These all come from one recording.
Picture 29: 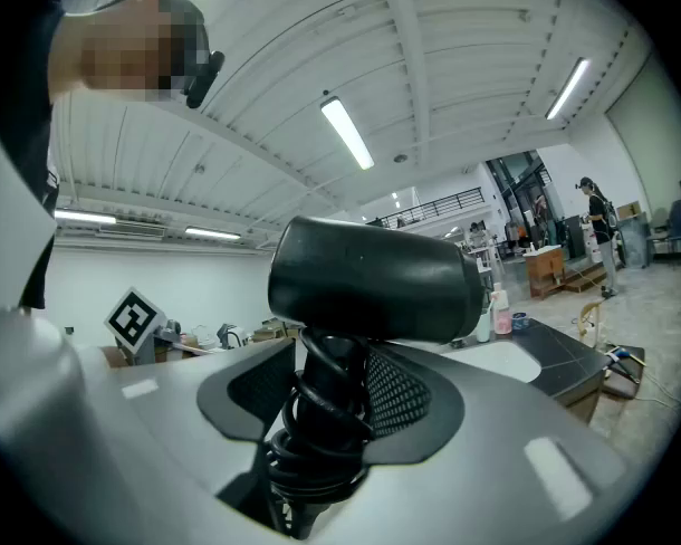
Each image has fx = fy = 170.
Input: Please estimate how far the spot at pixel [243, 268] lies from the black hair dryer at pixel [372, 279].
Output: 5.31 metres.
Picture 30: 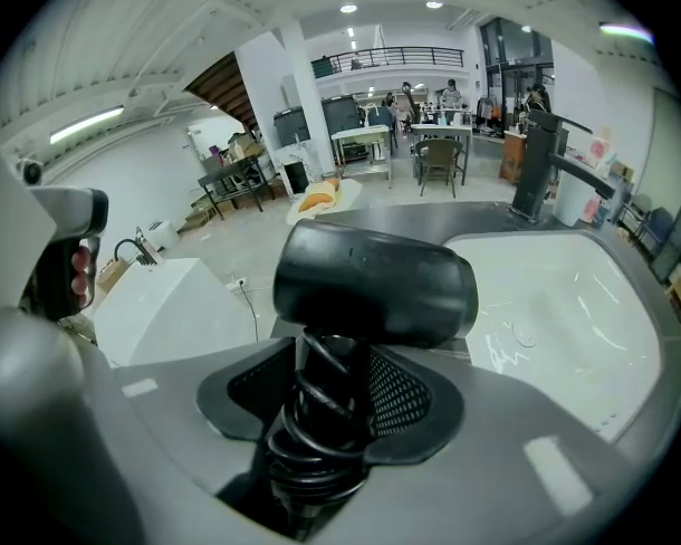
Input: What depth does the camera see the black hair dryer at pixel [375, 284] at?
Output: 0.08 metres.
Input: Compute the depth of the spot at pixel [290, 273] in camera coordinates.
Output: 0.08 metres.
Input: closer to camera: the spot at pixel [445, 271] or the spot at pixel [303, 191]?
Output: The spot at pixel [445, 271].
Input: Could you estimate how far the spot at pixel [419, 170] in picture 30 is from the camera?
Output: 2.00 metres.
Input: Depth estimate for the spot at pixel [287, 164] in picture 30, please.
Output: 1.90 metres.
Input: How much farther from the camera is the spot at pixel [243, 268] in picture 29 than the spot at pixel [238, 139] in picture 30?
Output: 2.56 metres.
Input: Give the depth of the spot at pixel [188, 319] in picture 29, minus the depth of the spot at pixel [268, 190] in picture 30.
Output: 0.41 metres.
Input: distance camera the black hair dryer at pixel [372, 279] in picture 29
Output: 0.09 metres.
